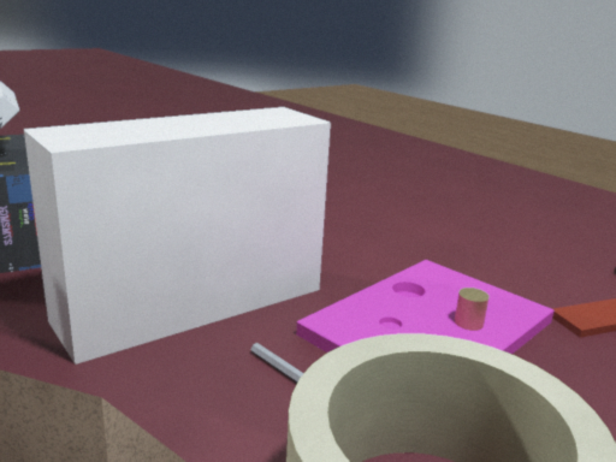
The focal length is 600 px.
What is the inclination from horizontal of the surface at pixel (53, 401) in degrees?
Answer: 90°.
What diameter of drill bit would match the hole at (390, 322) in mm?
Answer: 12 mm.
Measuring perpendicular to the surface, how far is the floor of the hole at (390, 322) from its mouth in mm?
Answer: 3 mm.
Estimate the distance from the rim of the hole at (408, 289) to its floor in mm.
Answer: 7 mm.
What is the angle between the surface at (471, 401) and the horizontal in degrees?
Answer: 90°.
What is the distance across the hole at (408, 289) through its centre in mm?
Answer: 20 mm.
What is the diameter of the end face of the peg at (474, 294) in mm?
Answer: 16 mm.
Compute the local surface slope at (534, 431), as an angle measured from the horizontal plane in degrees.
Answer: 90°.
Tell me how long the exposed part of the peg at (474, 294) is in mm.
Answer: 17 mm.
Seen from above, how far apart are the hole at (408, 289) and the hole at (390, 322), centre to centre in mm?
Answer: 43 mm.
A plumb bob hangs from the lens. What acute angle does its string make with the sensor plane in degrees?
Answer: 22°.
